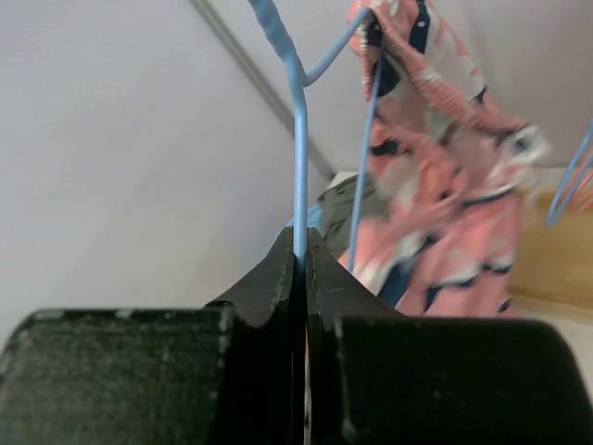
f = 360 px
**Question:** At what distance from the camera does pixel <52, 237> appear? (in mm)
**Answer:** 673 millimeters

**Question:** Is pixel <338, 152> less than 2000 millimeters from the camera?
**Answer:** yes

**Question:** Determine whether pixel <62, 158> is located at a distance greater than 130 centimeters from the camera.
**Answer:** no

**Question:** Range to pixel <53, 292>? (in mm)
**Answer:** 681 millimeters

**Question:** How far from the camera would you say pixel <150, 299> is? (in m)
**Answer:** 0.816 meters

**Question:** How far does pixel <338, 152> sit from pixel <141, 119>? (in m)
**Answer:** 0.486 meters

